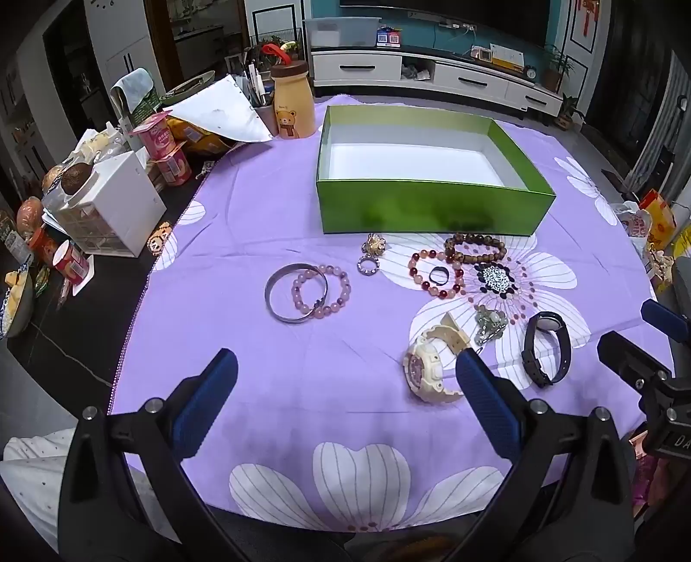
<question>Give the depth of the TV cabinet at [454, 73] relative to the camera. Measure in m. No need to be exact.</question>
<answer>1.35 metres</answer>
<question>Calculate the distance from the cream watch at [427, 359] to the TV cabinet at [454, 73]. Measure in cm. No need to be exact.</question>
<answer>200 centimetres</answer>
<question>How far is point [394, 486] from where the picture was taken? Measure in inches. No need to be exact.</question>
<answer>6 inches</answer>
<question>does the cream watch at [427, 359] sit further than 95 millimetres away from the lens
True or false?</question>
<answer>True</answer>
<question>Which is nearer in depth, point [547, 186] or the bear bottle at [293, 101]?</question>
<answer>Point [547, 186]</answer>
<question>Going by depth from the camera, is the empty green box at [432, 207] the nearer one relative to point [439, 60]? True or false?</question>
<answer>True</answer>
